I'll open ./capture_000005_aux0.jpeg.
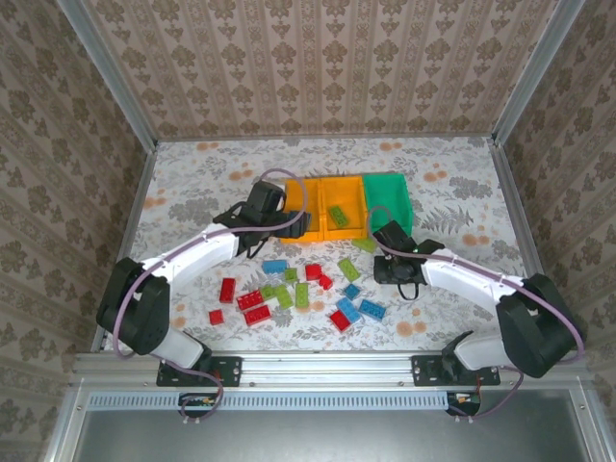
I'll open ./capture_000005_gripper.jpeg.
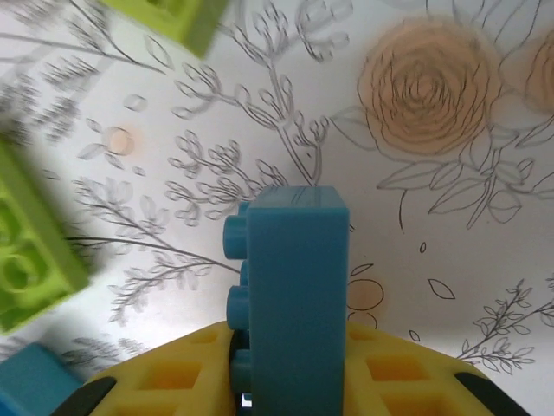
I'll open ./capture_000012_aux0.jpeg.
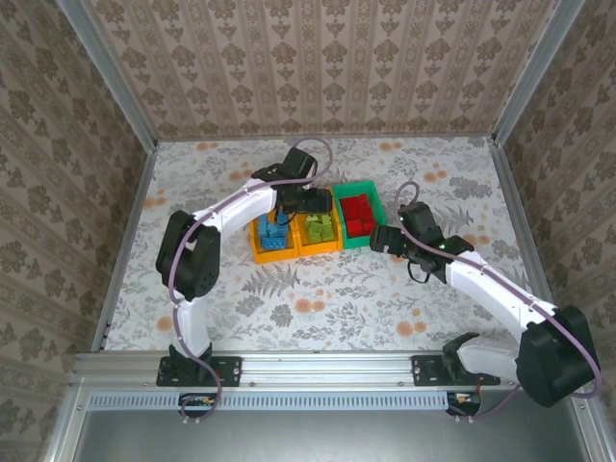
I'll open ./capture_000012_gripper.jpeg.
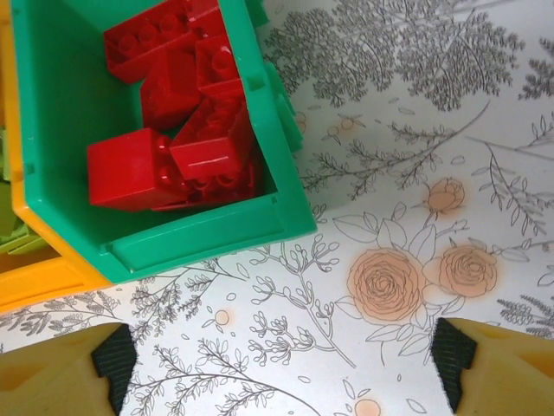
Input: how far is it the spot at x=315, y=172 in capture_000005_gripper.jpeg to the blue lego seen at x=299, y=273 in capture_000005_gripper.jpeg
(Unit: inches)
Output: 1.8 inches
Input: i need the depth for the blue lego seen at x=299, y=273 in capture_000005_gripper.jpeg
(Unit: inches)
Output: 2.6 inches
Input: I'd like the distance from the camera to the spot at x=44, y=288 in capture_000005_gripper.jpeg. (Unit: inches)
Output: 4.4 inches
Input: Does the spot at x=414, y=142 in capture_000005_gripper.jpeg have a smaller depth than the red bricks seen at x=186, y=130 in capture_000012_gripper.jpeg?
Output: yes
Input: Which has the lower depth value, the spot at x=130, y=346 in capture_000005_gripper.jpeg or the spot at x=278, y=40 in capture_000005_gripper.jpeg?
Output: the spot at x=278, y=40 in capture_000005_gripper.jpeg
